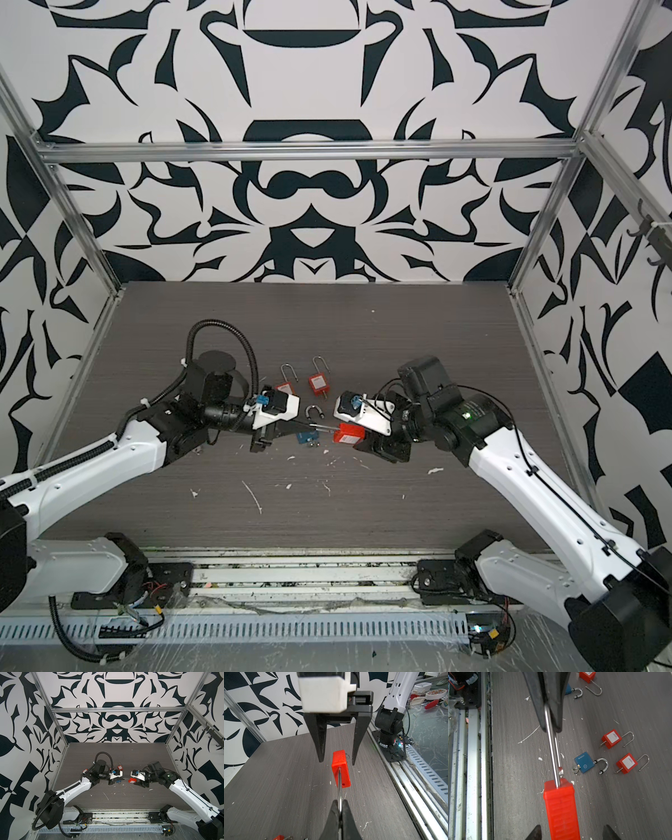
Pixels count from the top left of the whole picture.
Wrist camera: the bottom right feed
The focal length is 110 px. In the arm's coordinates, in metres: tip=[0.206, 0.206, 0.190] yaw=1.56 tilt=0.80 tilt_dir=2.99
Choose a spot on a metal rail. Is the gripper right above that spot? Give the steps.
Metal rail: at (473, 770)
Where the gripper would land: (572, 830)
Error right in the image ≈ -0.212 m
Error up in the image ≈ 0.096 m
Image right, in the arm's axes = (cos(yaw), sin(yaw)) = (cos(1.56), sin(1.56)) = (0.011, 1.000)
Image up, in the arm's axes = (-sin(yaw), cos(yaw)) = (-1.000, 0.011)
Move = error right × image right + error up × image up = -0.212 × (0.011, 1.000) + 0.096 × (-1.000, 0.011) = (-0.098, -0.211) m
Target = tip + move = (0.206, 0.206) + (-0.098, -0.211) = (0.108, -0.005) m
Length of the move = √((-0.098)² + (-0.211)²) = 0.233 m
Lined up (within 0.02 m)? 0.233 ≥ 0.02, so no
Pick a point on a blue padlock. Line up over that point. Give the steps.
Blue padlock: at (583, 762)
Where the gripper would land: (572, 830)
Error right in the image ≈ 0.055 m
Error up in the image ≈ 0.123 m
Image right, in the arm's axes = (cos(yaw), sin(yaw)) = (cos(1.56), sin(1.56)) = (0.011, 1.000)
Image up, in the arm's axes = (-sin(yaw), cos(yaw)) = (-1.000, 0.011)
Move = error right × image right + error up × image up = 0.055 × (0.011, 1.000) + 0.123 × (-1.000, 0.011) = (-0.122, 0.056) m
Target = tip + move = (0.206, 0.206) + (-0.122, 0.056) = (0.084, 0.262) m
Length of the move = √((-0.122)² + 0.056²) = 0.134 m
Lined up before moving (within 0.02 m)? 0.134 ≥ 0.02, so no
